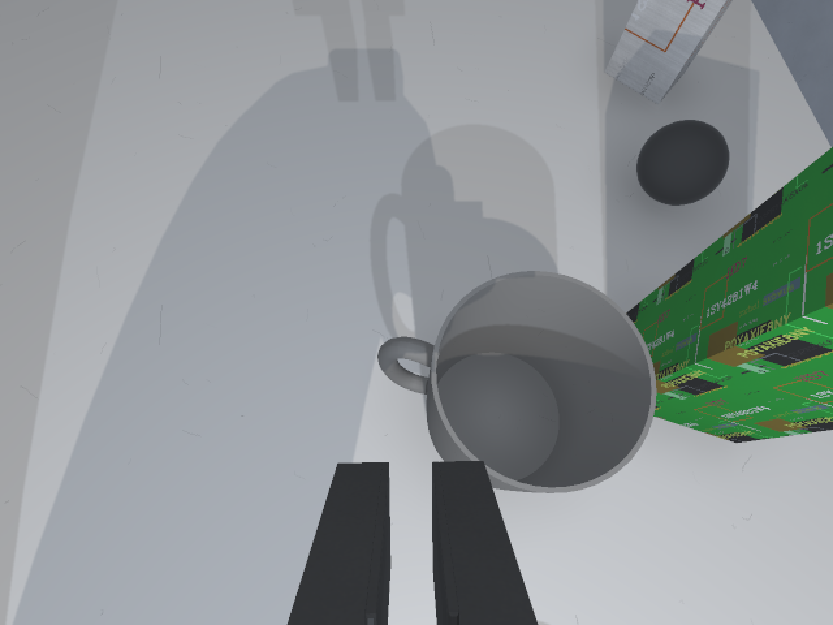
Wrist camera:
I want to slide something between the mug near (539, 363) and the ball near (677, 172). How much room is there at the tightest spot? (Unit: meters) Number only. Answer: 0.144
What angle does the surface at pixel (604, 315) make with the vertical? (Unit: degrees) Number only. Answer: 0
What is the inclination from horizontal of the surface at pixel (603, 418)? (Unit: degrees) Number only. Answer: 89
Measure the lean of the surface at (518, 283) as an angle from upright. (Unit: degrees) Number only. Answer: 1
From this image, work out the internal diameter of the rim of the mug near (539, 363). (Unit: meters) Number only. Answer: 0.086
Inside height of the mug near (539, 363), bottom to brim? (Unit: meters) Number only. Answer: 0.118
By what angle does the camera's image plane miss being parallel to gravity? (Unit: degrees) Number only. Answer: 70
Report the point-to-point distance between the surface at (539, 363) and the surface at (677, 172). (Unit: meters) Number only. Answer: 0.155
